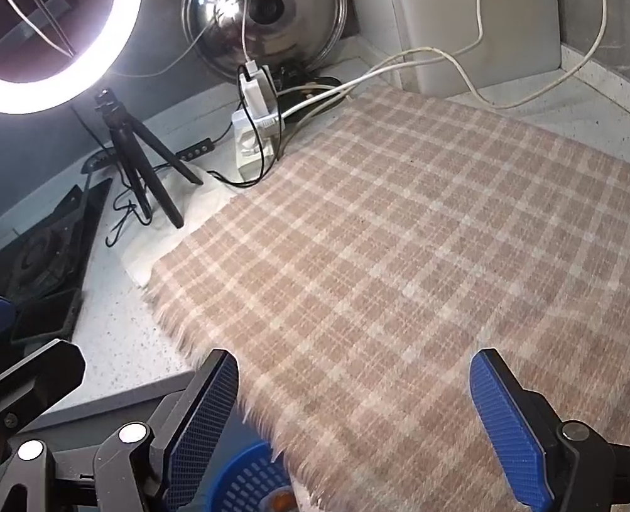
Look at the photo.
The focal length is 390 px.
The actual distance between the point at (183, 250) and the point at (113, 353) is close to 14.8 centimetres.
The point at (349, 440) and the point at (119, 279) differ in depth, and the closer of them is the point at (349, 440).
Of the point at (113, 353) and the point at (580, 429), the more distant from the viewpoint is the point at (113, 353).
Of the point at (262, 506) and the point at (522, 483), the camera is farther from the point at (262, 506).
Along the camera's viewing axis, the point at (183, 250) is 44.2 centimetres out.
